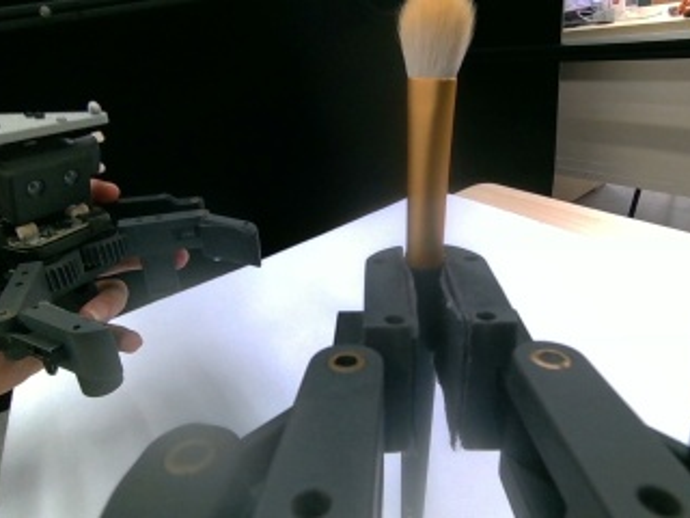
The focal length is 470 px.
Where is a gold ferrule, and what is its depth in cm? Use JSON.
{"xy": [430, 91], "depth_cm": 8.6}
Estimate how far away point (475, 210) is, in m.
0.55
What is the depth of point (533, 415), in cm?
6.4
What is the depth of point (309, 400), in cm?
6.1
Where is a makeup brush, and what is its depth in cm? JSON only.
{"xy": [440, 37], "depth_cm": 8.2}
